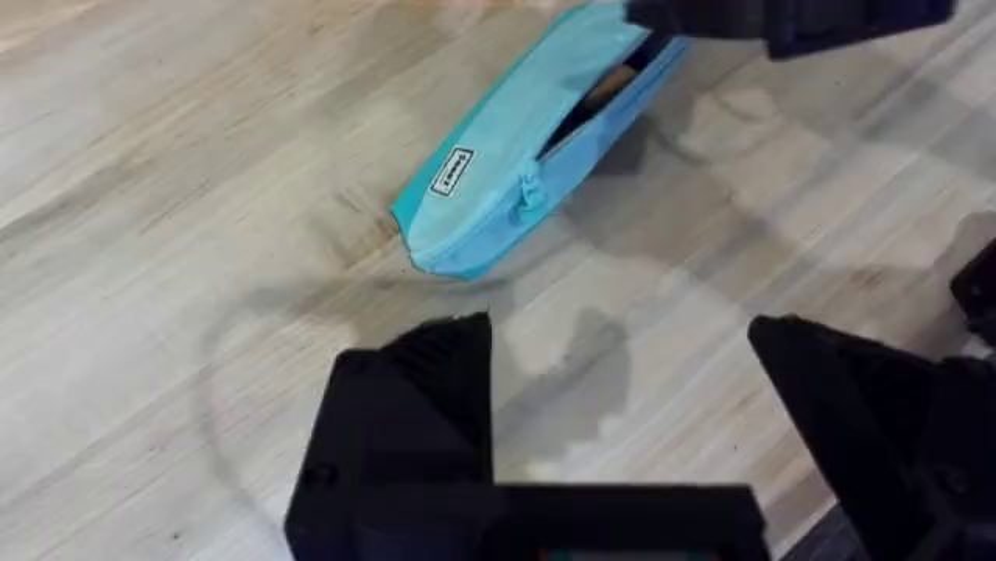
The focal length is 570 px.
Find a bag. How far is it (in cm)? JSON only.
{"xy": [529, 148], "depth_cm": 32.1}
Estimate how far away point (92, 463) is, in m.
0.342
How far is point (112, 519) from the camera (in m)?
0.341
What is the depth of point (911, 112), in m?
0.477
